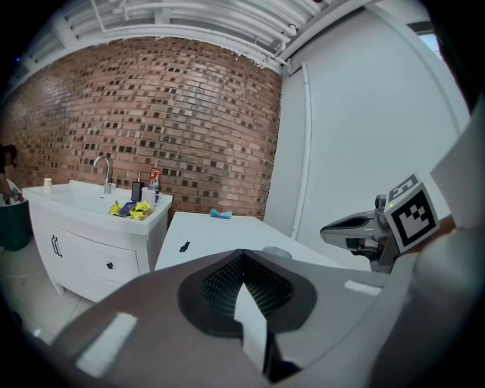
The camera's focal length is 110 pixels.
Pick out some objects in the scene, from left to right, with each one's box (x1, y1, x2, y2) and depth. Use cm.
1. yellow cleaning cloth: [130, 201, 153, 220], 39.5 cm
2. black bottle: [131, 173, 144, 202], 58.6 cm

